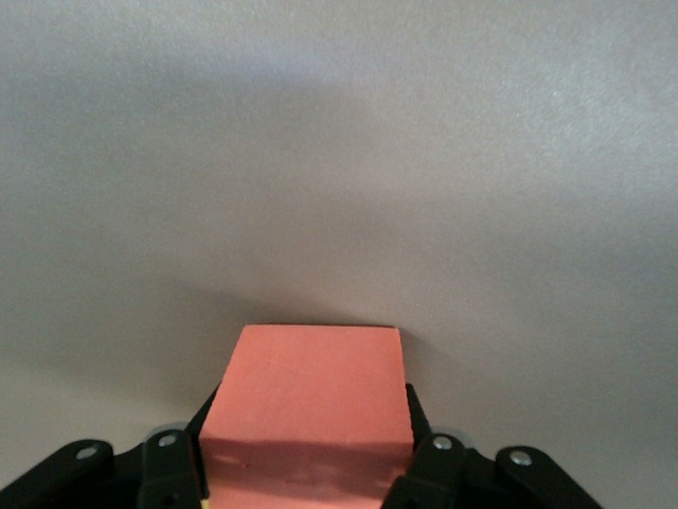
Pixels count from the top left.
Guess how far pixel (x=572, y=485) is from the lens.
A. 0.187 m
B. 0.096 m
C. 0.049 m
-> B
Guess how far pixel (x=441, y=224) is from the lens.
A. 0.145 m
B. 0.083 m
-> A
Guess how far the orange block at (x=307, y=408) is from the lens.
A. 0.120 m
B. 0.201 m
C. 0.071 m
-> A
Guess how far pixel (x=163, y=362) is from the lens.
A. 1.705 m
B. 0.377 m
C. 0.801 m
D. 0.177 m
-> D
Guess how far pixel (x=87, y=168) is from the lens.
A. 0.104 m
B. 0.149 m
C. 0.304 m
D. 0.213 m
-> B
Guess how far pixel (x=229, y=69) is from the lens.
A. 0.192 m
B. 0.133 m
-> B
